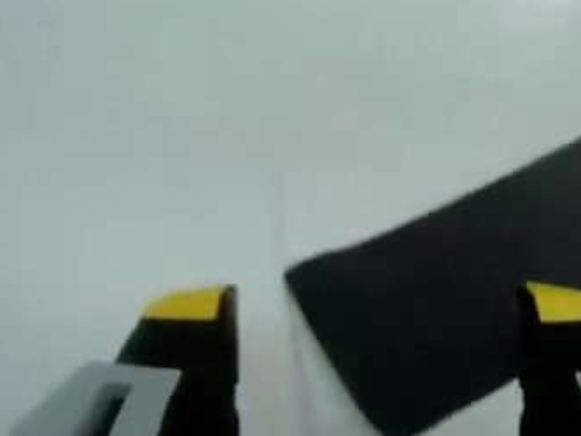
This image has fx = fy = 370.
From the camera's viewpoint, the closer of point column 196, row 288 and point column 77, row 111 is point column 196, row 288.
The distance separating point column 149, row 126 and point column 77, row 111 is roughly 49 mm.
Along the camera's viewing axis, point column 130, row 137 is 176 mm out.
The nearer to the camera, of point column 510, row 46 and point column 424, row 153, is point column 424, row 153.
The camera sees point column 149, row 126 at a depth of 180 mm.
